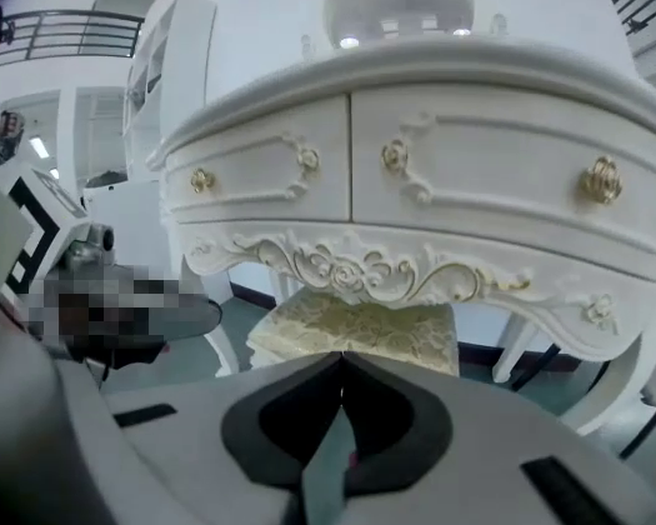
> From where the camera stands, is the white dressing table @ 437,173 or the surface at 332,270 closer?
The white dressing table @ 437,173.
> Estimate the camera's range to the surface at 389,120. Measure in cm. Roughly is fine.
13 cm.
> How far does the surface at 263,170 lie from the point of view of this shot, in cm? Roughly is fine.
21 cm.
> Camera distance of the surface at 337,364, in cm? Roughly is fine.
10 cm.
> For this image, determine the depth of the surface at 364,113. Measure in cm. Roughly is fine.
14 cm.
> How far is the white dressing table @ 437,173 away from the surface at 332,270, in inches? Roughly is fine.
5 in.
